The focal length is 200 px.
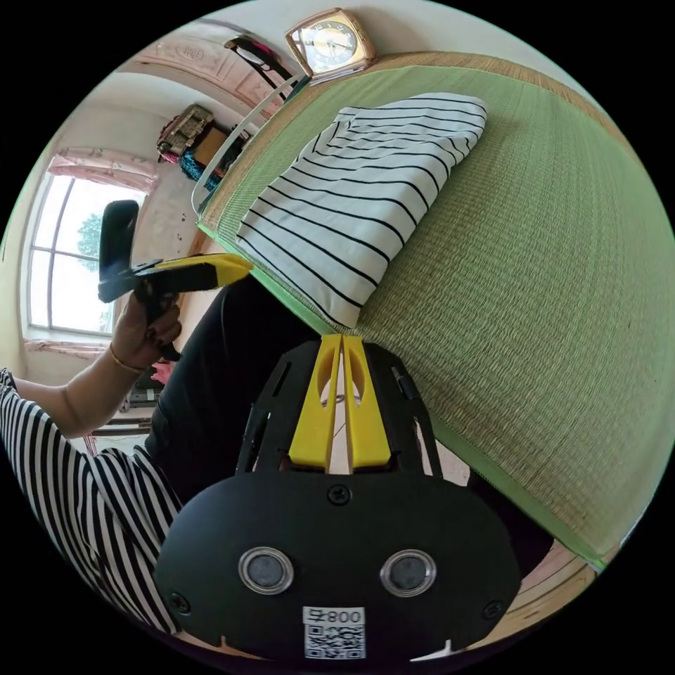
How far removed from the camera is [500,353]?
14.1cm

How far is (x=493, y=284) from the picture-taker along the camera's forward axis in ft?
0.49

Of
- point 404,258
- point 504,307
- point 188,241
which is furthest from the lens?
point 188,241

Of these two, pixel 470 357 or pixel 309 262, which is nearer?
pixel 470 357

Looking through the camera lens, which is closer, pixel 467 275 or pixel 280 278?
pixel 467 275

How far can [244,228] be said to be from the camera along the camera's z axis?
31.1 centimetres

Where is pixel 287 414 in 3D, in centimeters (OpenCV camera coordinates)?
(-1.9, 2.7, 7.2)

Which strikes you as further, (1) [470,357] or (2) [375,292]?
(2) [375,292]

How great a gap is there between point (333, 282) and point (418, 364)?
125 millimetres

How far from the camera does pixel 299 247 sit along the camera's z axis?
0.802 feet

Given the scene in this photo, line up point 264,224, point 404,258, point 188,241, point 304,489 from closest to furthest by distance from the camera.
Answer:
point 304,489
point 404,258
point 264,224
point 188,241

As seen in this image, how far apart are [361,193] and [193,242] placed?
309.1cm

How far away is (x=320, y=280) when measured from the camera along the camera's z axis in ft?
0.73

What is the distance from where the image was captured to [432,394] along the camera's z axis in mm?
170

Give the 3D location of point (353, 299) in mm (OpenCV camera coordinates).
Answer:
(17, -47, 205)

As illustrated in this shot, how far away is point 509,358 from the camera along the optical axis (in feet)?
0.45

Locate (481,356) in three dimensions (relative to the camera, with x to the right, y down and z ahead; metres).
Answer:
(0.132, 0.011, 0.150)

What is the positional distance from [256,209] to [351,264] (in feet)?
0.81

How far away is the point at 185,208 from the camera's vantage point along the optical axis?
5.626 feet

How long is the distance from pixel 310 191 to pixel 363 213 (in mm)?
123

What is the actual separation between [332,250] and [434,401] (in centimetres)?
19.5

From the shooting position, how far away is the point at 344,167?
8.53 inches

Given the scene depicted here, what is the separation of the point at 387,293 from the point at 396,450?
17.6 cm
